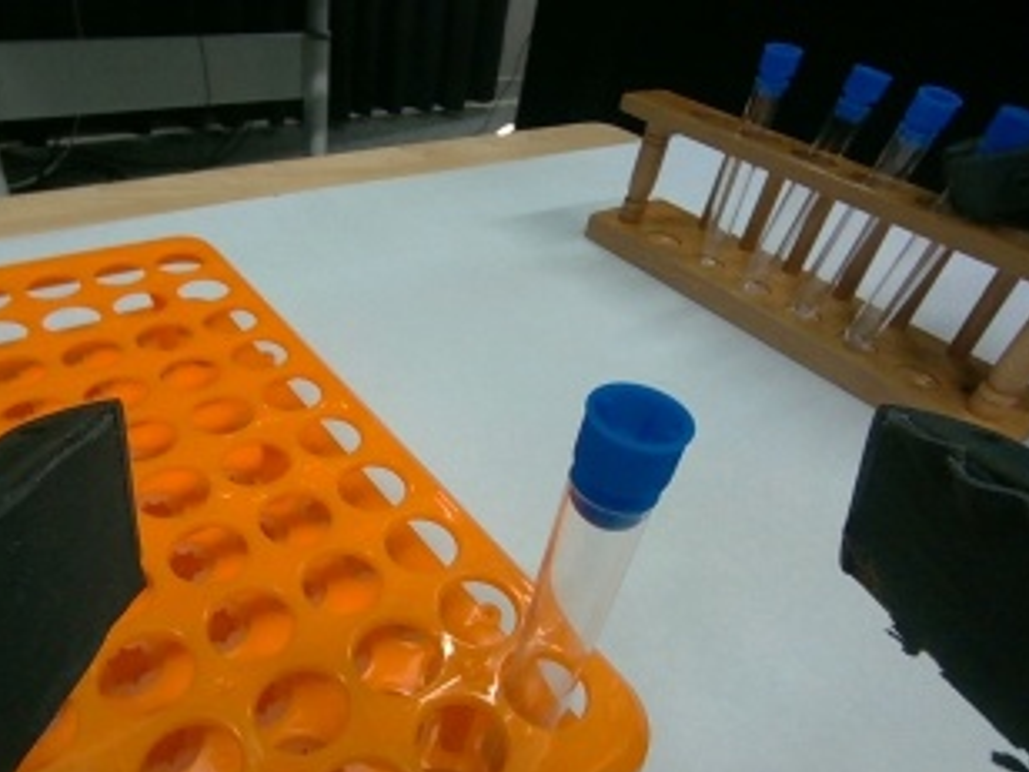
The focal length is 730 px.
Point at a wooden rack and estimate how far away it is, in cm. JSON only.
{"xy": [920, 372], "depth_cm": 33.7}
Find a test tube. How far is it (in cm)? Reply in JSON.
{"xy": [639, 426], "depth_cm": 11.3}
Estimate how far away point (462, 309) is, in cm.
36.1
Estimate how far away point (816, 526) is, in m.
0.268
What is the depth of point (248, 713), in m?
0.139
